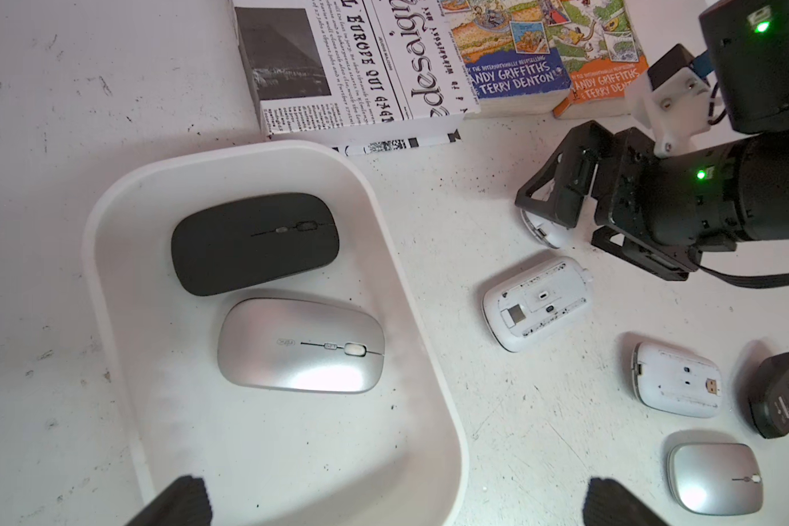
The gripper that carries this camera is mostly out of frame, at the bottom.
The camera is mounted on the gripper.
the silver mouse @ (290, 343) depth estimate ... 25.3 centimetres
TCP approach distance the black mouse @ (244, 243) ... 18.7 centimetres
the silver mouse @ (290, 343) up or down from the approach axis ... down
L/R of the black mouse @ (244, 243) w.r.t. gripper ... left
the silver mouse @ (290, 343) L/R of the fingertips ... left
